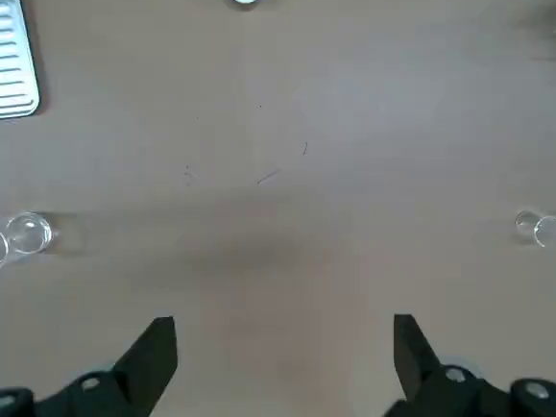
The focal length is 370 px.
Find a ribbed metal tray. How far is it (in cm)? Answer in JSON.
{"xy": [20, 99], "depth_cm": 58.9}
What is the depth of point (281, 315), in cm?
63.7
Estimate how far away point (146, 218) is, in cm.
61.8
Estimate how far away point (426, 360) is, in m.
0.107
